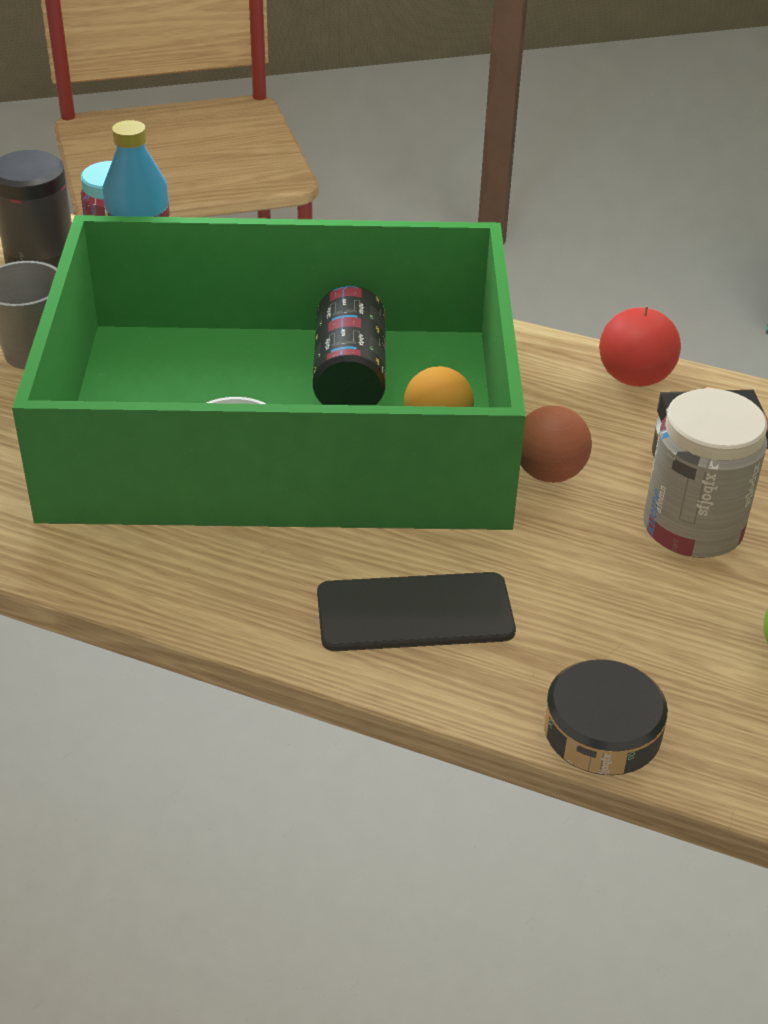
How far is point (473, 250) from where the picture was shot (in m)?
1.33

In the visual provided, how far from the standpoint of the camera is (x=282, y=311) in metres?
1.38

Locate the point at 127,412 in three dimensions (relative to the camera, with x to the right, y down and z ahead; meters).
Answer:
(-0.200, -0.078, 1.096)

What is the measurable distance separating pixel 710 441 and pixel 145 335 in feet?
1.90

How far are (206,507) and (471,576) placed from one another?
226 mm

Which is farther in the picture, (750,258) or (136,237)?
(750,258)

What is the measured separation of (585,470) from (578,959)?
919mm

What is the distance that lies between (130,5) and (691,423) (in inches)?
74.97

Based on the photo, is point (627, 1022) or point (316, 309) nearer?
point (316, 309)

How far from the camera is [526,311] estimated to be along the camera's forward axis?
3.09 m

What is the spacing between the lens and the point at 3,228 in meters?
1.43

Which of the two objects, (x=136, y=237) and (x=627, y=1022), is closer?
(x=136, y=237)

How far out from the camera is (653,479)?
1145 mm

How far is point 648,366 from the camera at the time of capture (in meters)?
1.29

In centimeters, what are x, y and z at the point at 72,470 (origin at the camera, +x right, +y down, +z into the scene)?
(-25.1, -3.3, 113.4)

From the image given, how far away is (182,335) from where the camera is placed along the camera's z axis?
1379mm

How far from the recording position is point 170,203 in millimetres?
2489
